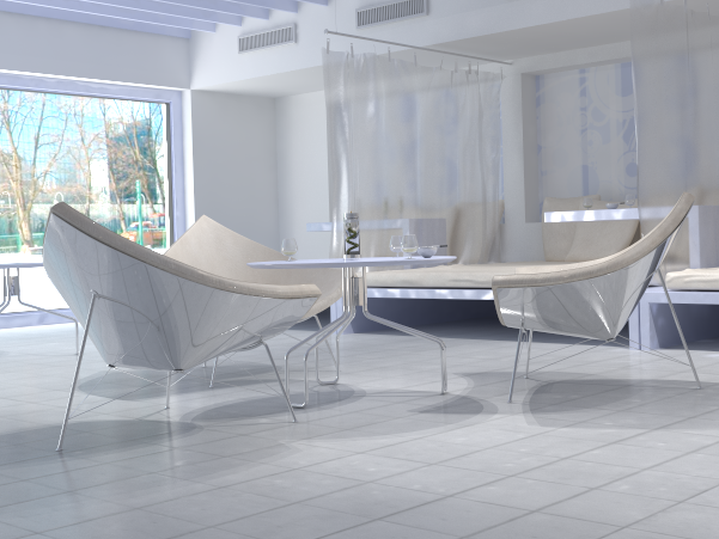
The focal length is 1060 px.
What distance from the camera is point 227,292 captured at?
129 inches

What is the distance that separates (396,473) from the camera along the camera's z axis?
110 inches

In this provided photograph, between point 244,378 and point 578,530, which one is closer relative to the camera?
point 578,530

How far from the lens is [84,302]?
11.4 feet

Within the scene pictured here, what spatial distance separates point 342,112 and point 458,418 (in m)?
3.73

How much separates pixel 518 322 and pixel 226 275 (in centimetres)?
177

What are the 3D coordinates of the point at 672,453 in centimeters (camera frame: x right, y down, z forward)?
(86, 51, 288)

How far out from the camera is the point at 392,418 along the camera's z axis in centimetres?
362

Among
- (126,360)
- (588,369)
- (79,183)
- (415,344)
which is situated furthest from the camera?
(79,183)

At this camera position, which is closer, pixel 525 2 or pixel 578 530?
pixel 578 530

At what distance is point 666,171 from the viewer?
560cm

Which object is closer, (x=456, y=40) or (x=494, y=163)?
(x=456, y=40)

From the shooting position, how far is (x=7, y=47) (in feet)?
27.3

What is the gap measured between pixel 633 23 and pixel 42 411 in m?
3.40

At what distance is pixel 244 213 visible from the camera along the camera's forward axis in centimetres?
1001

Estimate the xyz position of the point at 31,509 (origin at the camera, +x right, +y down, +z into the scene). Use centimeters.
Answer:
(-77, 57, 257)

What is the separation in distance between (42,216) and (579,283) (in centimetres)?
783

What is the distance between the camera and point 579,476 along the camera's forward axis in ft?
8.74

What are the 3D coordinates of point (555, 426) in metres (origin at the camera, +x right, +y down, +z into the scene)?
(0.63, 0.50, 3.37)

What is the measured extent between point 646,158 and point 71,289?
10.5ft

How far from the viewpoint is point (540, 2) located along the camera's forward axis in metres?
6.92

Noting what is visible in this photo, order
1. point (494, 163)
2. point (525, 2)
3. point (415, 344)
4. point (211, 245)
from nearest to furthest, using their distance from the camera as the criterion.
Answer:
point (211, 245)
point (415, 344)
point (525, 2)
point (494, 163)

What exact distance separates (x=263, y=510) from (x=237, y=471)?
448mm
